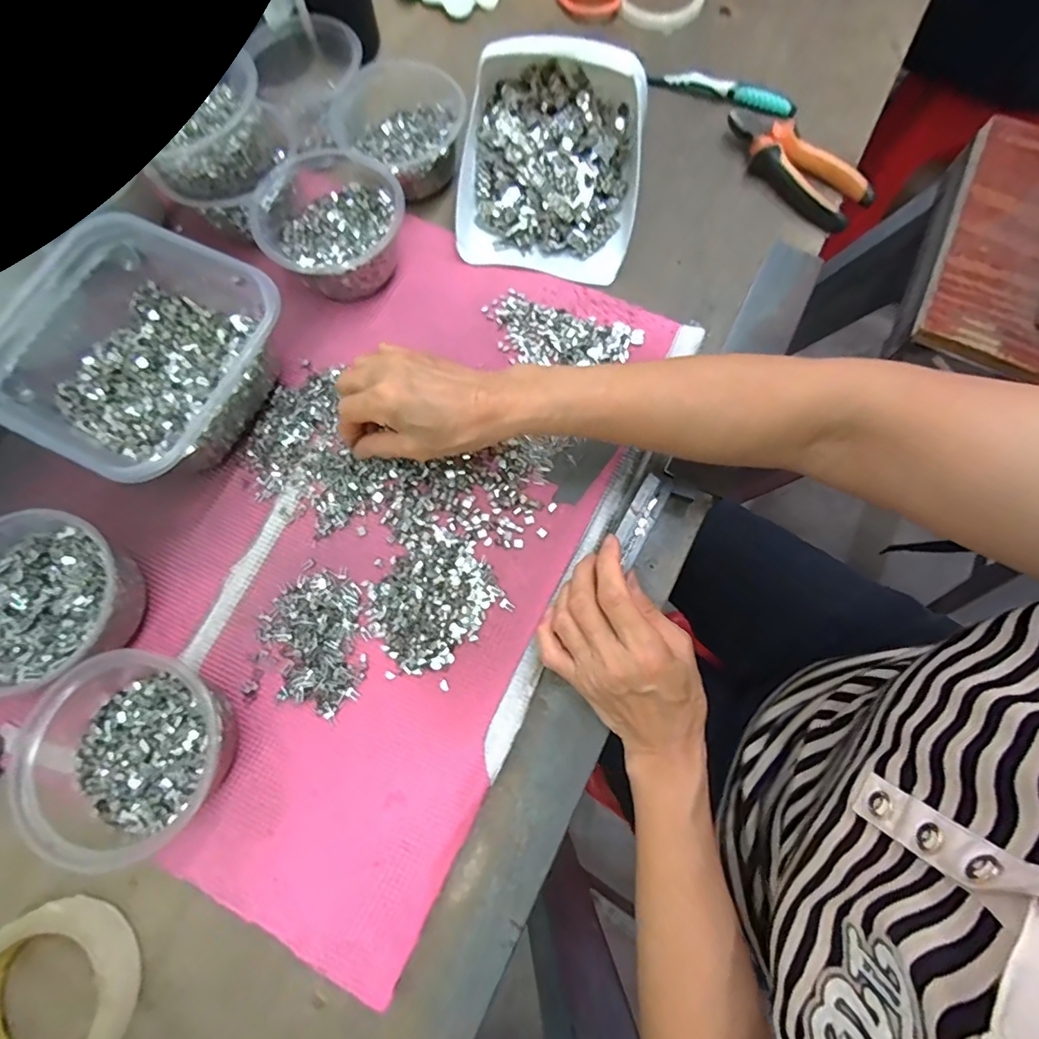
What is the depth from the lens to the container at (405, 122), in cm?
46.4
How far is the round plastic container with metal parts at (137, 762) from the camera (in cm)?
32.2
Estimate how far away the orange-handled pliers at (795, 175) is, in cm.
47.3
